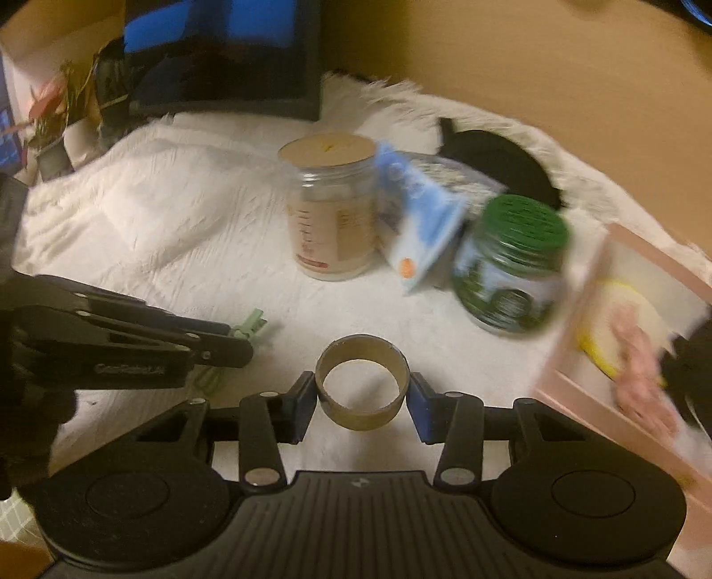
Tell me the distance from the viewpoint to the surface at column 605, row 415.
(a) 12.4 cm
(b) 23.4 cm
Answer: a
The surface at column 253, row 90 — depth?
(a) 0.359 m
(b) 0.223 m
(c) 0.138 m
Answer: a
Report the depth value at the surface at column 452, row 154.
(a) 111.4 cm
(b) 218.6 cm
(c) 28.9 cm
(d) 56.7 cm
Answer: c
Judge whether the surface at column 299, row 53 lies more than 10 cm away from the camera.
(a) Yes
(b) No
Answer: a
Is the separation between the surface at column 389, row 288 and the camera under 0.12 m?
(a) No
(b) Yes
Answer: a
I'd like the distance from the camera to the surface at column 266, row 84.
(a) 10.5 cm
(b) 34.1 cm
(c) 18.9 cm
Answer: b
